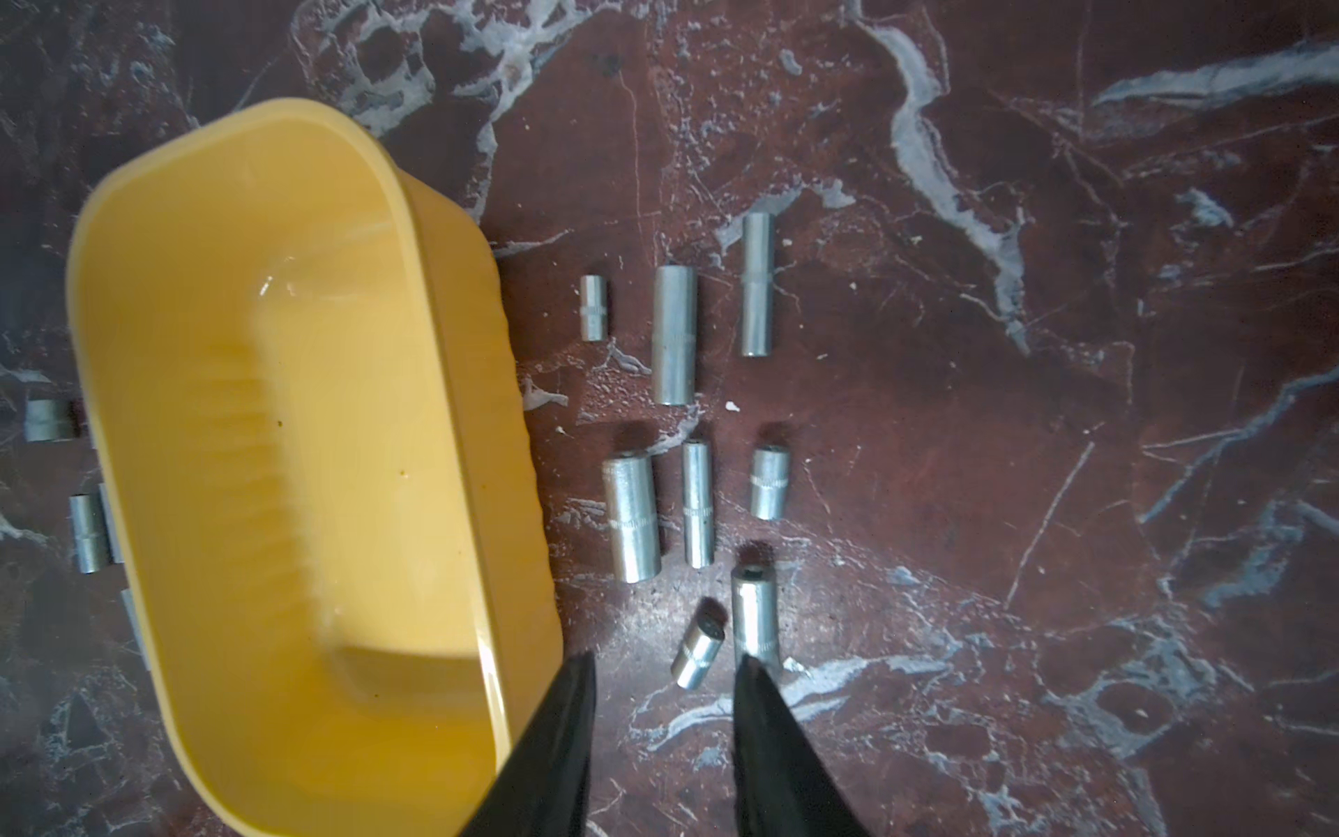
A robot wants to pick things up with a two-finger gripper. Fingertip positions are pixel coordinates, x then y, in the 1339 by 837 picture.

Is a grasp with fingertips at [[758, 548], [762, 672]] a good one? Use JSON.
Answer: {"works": true}

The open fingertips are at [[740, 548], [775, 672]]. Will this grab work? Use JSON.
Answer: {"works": true}

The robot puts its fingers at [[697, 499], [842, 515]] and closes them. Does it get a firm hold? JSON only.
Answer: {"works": false, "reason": "blocked"}

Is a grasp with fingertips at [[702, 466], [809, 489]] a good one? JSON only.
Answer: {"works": false, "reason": "blocked"}

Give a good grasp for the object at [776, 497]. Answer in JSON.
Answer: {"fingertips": [[759, 547], [781, 408]]}

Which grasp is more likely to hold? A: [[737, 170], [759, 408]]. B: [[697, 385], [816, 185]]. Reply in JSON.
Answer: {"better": "A", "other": "slips"}

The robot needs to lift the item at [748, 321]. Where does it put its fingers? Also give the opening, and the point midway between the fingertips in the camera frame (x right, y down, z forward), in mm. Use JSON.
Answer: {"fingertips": [[754, 397], [763, 176]], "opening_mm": 76, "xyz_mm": [38, -43, 177]}

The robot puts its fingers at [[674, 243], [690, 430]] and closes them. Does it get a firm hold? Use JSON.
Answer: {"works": true}

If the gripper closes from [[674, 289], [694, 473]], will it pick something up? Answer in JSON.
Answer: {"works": false, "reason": "finger_hits_object"}

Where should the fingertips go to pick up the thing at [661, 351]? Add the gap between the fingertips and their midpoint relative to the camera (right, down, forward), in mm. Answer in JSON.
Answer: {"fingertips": [[634, 338], [727, 338]], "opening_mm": 37, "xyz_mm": [8, -27, 186]}

